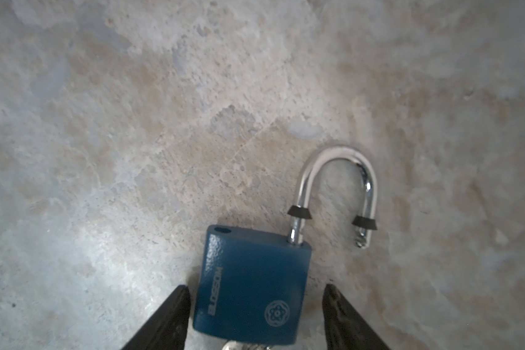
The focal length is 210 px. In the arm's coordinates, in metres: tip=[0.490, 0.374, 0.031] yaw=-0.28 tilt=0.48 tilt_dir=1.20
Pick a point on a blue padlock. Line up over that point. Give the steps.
Blue padlock: pixel (254, 283)
Going straight down, the gripper lands at: (248, 298)
Offset right in the image ≈ 0.002 m
Offset up in the image ≈ 0.012 m
Image right, in the arm's axes = (cos(yaw), sin(yaw)) = (cos(-0.28), sin(-0.28)) = (0.961, -0.276)
Image up, in the arm's axes = (-sin(yaw), cos(yaw)) = (0.276, 0.961)
Move = offset right * image right + offset up * image up = 0.002 * (0.961, -0.276) + 0.012 * (0.276, 0.961) = (0.005, 0.011) m
Goal = tip + move = (0.490, 0.374) + (0.005, 0.011) = (0.495, 0.385) m
Distance to move = sqrt(0.005^2 + 0.011^2) = 0.012 m
Already lined up (within 0.02 m)? 0.012 < 0.02, so yes
